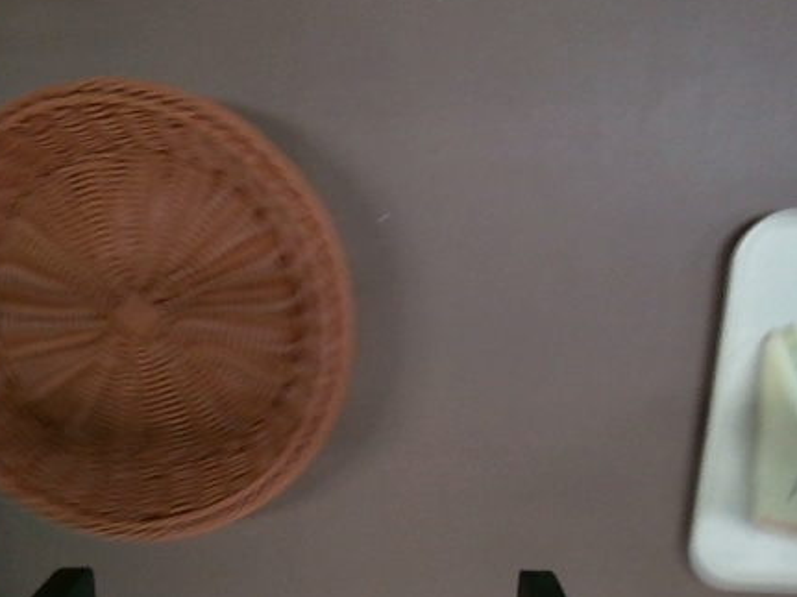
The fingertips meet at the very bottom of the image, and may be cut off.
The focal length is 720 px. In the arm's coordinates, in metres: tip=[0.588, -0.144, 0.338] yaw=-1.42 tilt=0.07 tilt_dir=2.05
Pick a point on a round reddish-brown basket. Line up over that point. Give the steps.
Round reddish-brown basket: pixel (128, 294)
Where the gripper would land: (377, 335)
Offset right in the image ≈ -0.169 m
Offset up in the image ≈ 0.031 m
Image right, in the arm's axes = (cos(yaw), sin(yaw)) = (cos(-1.42), sin(-1.42)) = (0.150, -0.989)
Image up, in the arm's axes = (-sin(yaw), cos(yaw)) = (0.989, 0.150)
Move = offset right × image right + offset up × image up = -0.169 × (0.150, -0.989) + 0.031 × (0.989, 0.150) = (0.005, 0.172) m
New position = tip + move = (0.588, -0.144) + (0.005, 0.172) = (0.593, 0.028) m
Length of the move = √(0.005² + 0.172²) = 0.172 m
Lined up before moving (within 0.02 m)? 0.172 ≥ 0.02, so no
